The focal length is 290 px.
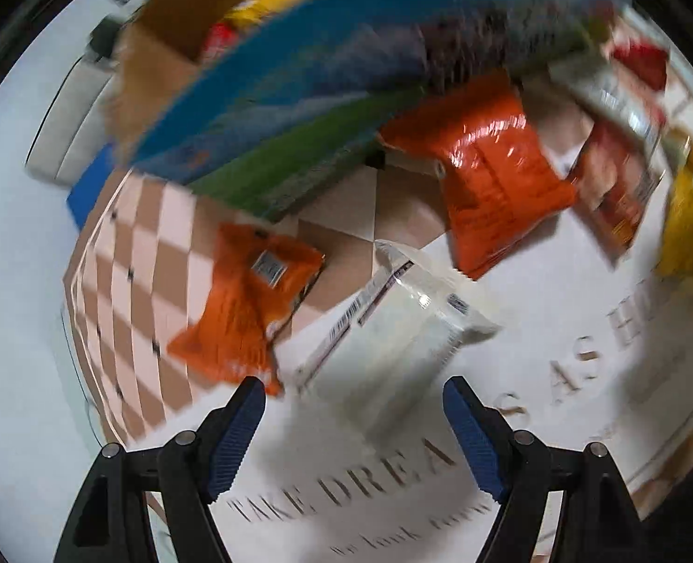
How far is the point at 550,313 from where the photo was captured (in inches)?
5.23

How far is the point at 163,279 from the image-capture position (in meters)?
0.215

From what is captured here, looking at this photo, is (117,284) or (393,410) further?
(117,284)

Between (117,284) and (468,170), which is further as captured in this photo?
(117,284)

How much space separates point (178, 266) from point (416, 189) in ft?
0.628

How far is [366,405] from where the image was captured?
16.0cm

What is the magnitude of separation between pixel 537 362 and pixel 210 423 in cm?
16.5

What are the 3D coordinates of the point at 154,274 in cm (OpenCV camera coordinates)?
(-17.6, -1.0, 22.0)

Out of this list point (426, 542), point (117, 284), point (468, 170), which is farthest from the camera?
point (117, 284)

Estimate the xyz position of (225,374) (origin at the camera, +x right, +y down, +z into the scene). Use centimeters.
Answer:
(-7.6, 5.7, 16.1)

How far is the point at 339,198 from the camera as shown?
0.561 feet

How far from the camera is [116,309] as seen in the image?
24.1cm

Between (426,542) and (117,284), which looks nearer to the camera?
(426,542)

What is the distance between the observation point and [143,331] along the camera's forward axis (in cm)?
22.3

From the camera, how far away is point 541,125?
136mm

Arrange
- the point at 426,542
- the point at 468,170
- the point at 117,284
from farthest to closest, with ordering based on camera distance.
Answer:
the point at 117,284 → the point at 426,542 → the point at 468,170

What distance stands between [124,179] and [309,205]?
26.3cm

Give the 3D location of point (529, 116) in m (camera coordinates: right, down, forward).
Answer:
(0.121, -0.114, 0.139)

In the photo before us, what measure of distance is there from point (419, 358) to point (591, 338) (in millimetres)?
112

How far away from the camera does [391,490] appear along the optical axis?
0.152 metres

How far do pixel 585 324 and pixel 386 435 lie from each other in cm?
14.1

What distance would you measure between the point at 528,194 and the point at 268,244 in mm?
148

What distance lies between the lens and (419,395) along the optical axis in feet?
0.499
